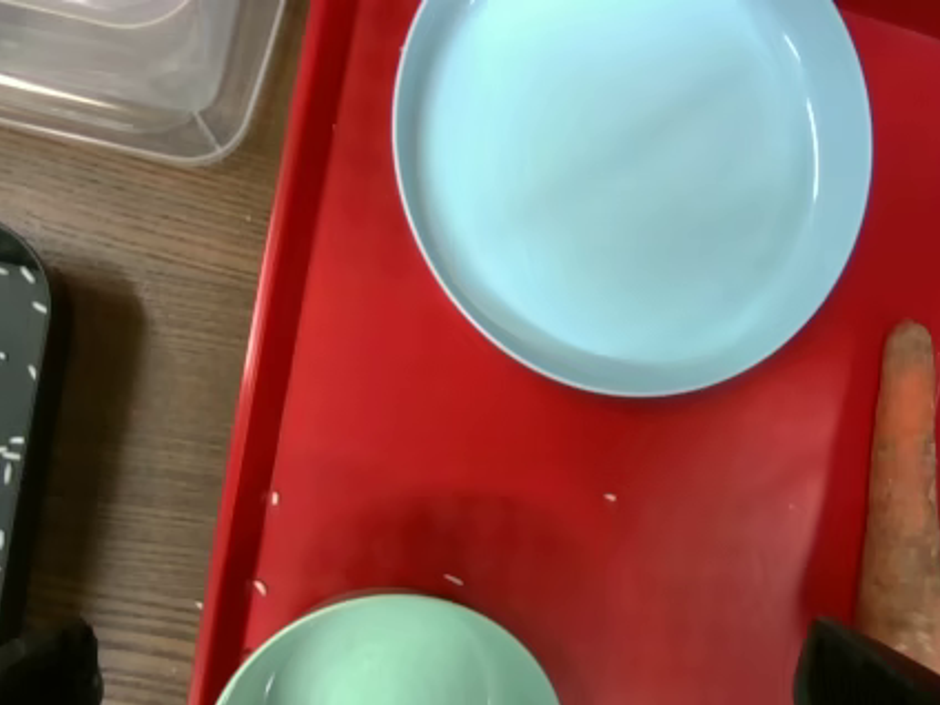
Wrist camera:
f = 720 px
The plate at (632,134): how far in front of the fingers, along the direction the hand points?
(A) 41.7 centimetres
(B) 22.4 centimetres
B
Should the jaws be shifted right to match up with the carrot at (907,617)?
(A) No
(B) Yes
B
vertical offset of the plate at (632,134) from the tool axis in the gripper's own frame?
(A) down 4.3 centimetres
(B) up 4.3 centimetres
B
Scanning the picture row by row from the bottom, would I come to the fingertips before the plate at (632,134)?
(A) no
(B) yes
B
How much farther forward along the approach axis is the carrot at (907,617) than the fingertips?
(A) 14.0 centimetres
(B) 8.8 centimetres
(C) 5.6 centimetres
A
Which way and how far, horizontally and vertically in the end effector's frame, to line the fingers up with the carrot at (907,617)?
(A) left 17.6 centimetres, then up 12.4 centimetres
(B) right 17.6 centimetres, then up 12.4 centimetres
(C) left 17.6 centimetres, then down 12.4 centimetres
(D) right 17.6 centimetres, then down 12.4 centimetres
D
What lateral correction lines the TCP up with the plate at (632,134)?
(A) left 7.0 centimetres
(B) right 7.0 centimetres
B
